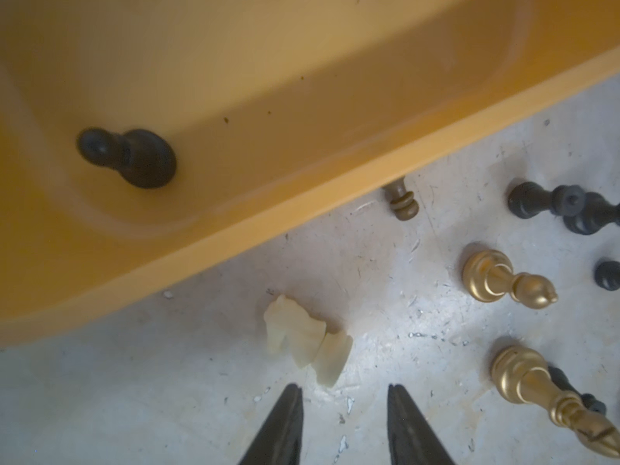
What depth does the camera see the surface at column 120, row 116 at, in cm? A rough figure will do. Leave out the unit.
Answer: 11
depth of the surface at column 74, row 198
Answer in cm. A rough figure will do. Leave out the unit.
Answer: 11
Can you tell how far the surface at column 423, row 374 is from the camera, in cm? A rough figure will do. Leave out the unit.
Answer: 13
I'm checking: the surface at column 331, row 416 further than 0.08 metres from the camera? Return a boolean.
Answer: True
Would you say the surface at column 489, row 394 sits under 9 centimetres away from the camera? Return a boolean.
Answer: False
